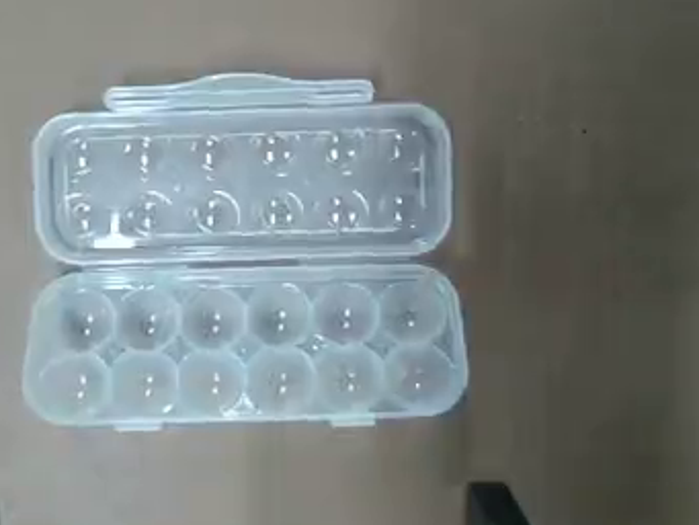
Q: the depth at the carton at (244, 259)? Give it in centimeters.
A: Estimated at 58.6 centimeters.
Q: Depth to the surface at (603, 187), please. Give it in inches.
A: Around 24.0 inches.
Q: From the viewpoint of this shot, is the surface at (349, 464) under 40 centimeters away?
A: nope
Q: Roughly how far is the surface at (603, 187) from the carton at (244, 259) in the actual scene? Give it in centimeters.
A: About 27.3 centimeters, straight-line.
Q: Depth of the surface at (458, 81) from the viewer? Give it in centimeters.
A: Around 59.5 centimeters.
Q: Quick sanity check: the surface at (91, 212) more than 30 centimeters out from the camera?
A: yep
